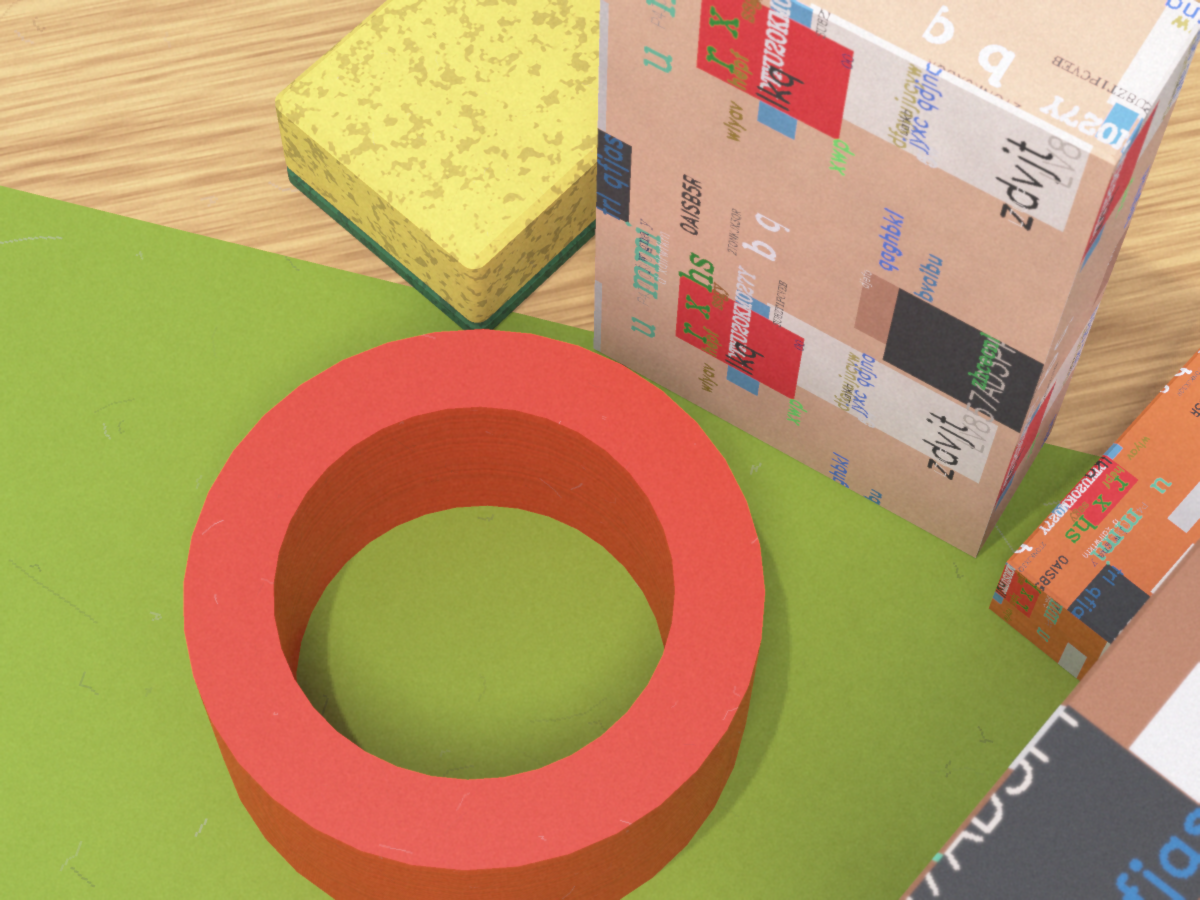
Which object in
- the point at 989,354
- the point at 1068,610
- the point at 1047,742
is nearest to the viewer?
the point at 1047,742

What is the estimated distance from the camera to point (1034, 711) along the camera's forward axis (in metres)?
0.55

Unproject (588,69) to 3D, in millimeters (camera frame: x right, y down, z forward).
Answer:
(-2, -81, 577)

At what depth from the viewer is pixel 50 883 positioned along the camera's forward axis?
0.54 meters

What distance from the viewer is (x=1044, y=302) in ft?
1.53

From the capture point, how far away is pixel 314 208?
0.60 meters

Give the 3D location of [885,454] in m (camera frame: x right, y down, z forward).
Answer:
(0.058, 0.001, 0.550)

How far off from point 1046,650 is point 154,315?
20.4 cm

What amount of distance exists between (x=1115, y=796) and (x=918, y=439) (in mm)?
184

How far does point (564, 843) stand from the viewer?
490mm

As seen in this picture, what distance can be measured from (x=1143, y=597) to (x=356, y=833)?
0.535ft

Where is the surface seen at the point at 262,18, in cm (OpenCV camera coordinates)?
(-7.8, -9.9, 62.2)

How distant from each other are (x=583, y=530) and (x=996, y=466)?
0.09 m

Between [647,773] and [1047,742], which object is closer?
[1047,742]

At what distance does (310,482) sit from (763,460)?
107mm

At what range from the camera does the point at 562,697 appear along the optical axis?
553 millimetres

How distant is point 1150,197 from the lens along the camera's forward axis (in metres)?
0.60

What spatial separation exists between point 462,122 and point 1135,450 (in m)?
0.16

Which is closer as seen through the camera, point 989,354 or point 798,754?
point 989,354

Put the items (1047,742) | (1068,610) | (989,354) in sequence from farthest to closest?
(1068,610) → (989,354) → (1047,742)

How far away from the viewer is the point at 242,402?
1.905 ft

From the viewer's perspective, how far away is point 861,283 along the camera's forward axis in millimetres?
497
